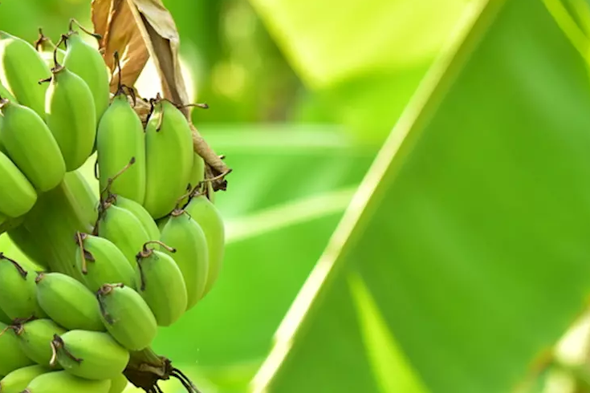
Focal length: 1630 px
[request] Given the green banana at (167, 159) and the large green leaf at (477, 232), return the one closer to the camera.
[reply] green banana
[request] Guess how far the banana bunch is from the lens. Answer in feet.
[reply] 4.5
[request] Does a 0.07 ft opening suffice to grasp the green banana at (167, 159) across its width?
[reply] No.
